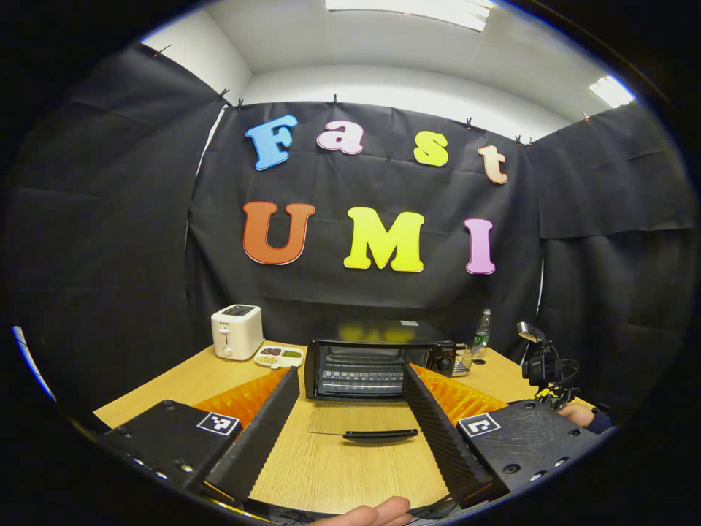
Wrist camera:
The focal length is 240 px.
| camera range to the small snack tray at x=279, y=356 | 652 mm. |
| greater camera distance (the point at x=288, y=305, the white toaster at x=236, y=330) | The point at x=288, y=305. |
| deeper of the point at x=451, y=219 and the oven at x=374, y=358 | The point at x=451, y=219. |
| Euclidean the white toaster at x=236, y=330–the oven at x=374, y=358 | 410 mm. |
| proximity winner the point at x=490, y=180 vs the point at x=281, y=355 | The point at x=281, y=355. |
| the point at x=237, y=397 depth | 91 mm. |
